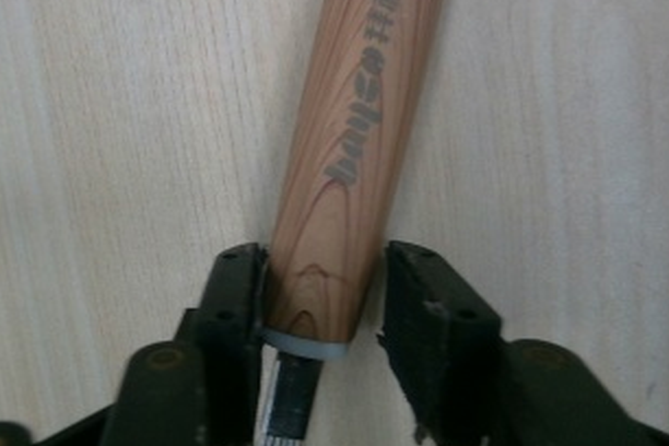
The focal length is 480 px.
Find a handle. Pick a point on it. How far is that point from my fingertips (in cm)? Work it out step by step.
Where the fingertips would meet: pixel (329, 274), depth ≈ 11.2 cm
Handle: pixel (377, 22), depth ≈ 9.8 cm
Ahead = object depth - fingertip depth = 9.8 - 11.2 = -1.4 cm
Right of the fingertips ≈ 0.9 cm
Down from the fingertips ≈ -5.3 cm
Straight-line distance = √(ahead² + right² + down²) = √((-1.4)² + 0.9² + (-5.3)²) = 5.6 cm
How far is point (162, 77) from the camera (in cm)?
11.3
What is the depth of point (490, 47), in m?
0.10
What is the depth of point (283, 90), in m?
0.11
